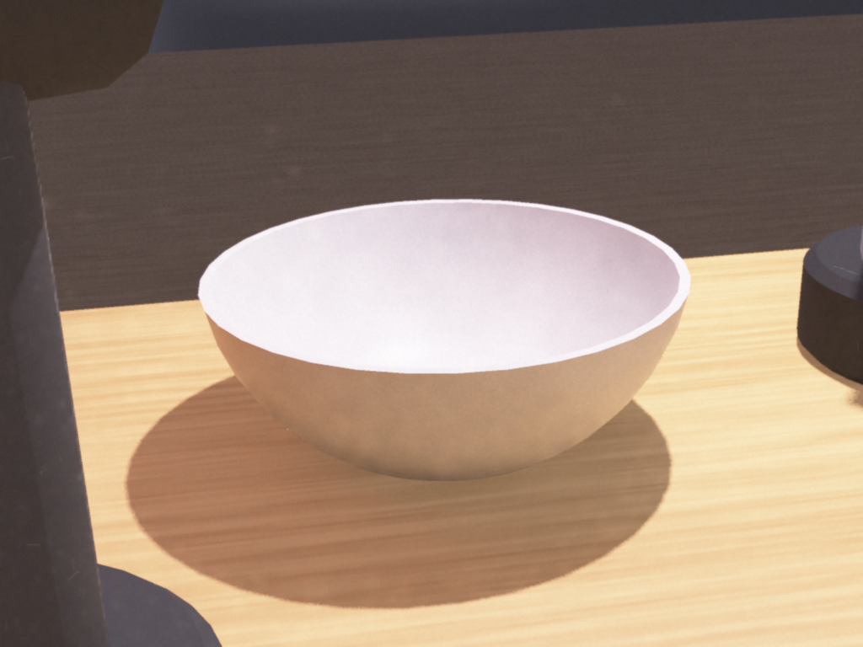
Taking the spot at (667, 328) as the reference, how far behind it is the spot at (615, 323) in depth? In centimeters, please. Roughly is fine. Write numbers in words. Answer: Six centimetres.
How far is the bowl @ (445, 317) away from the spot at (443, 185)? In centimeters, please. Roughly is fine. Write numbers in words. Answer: Two hundred thirty-seven centimetres.
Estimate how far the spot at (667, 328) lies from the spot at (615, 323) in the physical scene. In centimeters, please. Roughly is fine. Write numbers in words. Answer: Six centimetres.
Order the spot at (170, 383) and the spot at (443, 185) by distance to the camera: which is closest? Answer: The spot at (170, 383).
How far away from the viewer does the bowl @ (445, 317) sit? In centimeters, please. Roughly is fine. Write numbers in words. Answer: Forty-four centimetres.
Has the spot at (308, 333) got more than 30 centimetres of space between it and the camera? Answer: Yes.
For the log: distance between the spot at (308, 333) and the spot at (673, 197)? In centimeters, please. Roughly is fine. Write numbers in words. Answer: Two hundred thirty-three centimetres.
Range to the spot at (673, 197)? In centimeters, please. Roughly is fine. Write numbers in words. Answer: Two hundred sixty-seven centimetres.
